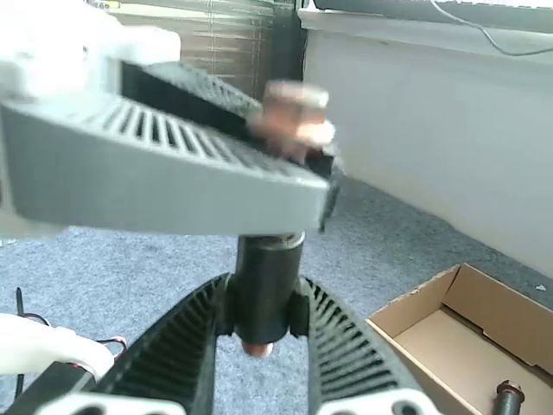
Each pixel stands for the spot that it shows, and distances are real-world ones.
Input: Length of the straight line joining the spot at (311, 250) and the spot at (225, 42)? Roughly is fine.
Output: 44 cm
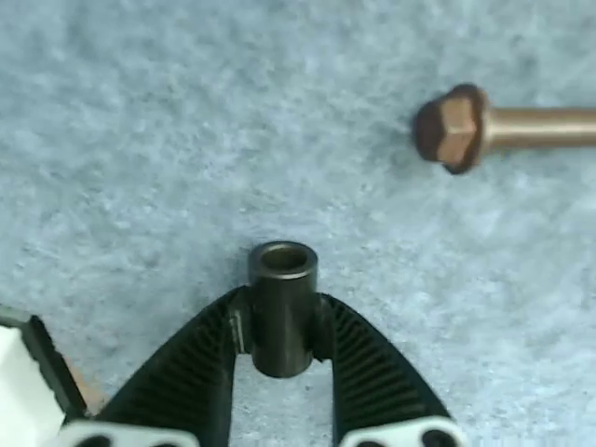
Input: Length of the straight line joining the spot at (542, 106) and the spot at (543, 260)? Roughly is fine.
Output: 5 cm
